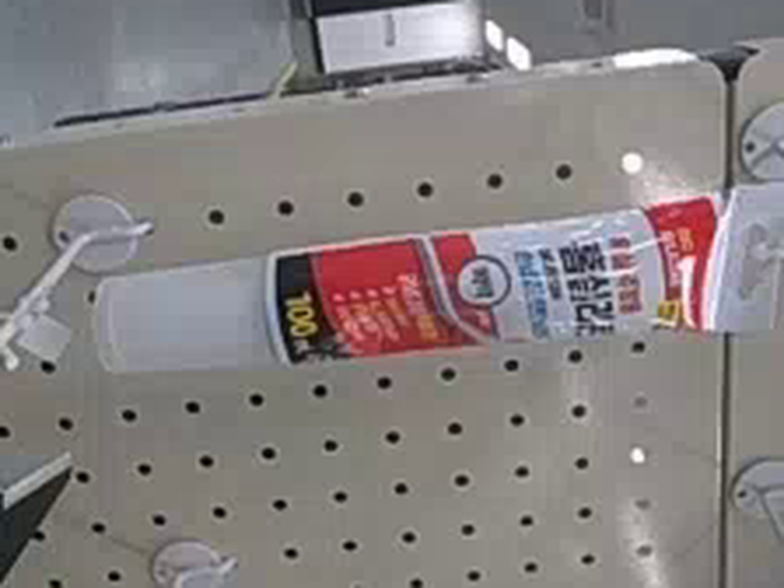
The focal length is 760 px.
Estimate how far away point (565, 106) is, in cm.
30.7
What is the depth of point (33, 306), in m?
0.250
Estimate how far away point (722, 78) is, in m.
0.307
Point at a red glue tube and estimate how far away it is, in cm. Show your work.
Position in the image: (638, 271)
Edges: (104, 350), (765, 256)
Size in pixels = √((765 - 104)² + (350 - 256)²) = 668 px
True size ≈ 20.3 cm
Depth = focal length · true size / size in pixels = 760 · 20.3 / 668 = 23.1 cm
